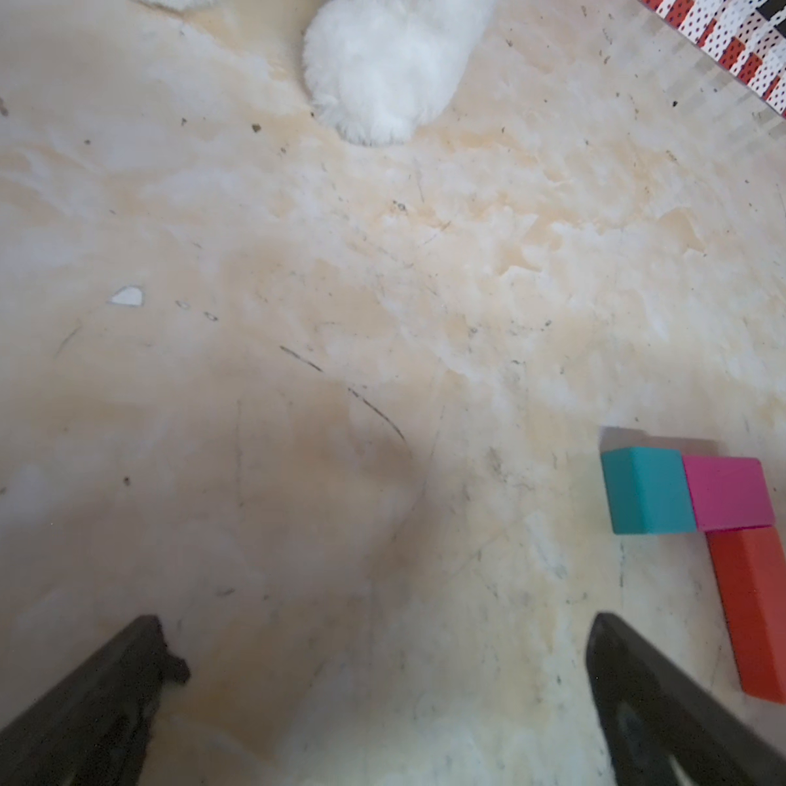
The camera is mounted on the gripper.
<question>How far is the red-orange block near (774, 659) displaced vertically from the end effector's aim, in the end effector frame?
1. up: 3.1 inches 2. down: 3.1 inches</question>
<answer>2.</answer>
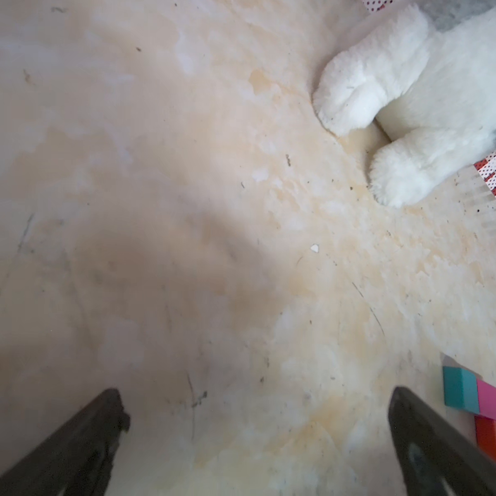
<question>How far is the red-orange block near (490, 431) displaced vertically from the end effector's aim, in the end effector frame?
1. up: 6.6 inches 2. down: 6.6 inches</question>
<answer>2.</answer>
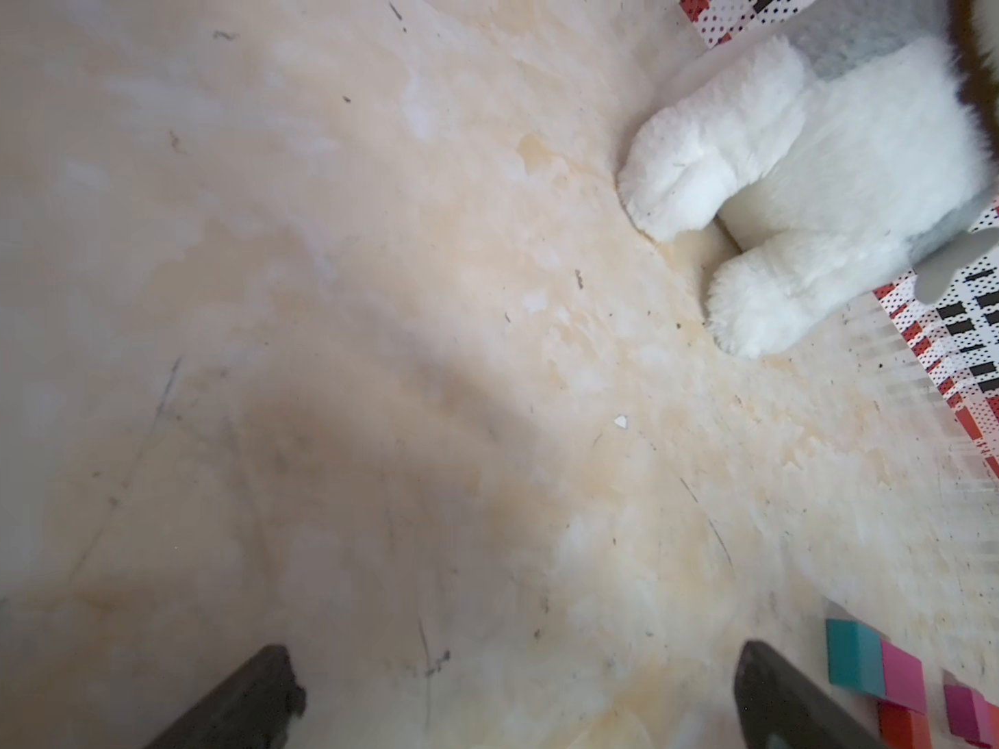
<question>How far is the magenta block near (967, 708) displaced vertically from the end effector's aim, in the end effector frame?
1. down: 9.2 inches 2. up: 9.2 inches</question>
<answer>1.</answer>
